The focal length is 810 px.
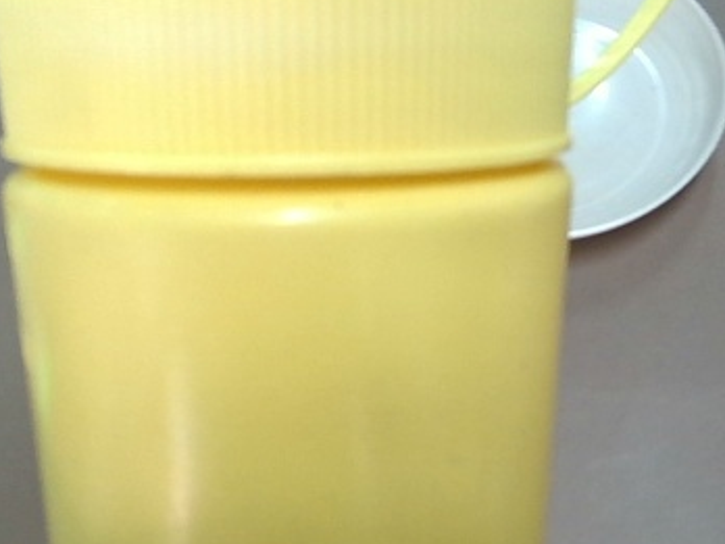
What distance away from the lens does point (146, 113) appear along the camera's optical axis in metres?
0.068

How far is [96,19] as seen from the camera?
0.067 m

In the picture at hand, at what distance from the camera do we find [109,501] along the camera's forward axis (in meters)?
0.078

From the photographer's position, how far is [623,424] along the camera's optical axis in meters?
0.371

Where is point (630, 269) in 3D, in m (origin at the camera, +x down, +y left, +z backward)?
(-0.001, -0.136, -0.405)

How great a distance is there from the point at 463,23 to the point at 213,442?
0.140 ft

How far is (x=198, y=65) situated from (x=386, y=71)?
0.015 meters

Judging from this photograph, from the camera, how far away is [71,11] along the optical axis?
6.8 centimetres

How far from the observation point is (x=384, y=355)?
7.2 centimetres

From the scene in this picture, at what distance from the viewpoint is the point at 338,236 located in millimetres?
68

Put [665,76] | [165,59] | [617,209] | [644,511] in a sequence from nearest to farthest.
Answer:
[165,59]
[644,511]
[617,209]
[665,76]

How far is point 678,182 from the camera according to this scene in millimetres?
401

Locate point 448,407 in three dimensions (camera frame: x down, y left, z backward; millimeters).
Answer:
(13, -8, -76)

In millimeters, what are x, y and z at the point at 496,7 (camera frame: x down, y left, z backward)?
(-23, -12, -70)

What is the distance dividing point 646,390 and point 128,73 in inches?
13.86

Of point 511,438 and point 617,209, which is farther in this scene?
point 617,209

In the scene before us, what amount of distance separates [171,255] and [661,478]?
339mm

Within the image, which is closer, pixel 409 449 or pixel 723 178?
pixel 409 449

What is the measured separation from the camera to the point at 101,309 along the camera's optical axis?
7.3cm

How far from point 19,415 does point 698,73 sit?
0.408 meters

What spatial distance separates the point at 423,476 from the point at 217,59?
0.042 metres

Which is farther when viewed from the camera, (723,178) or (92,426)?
(723,178)

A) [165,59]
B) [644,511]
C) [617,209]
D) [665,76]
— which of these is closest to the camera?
[165,59]
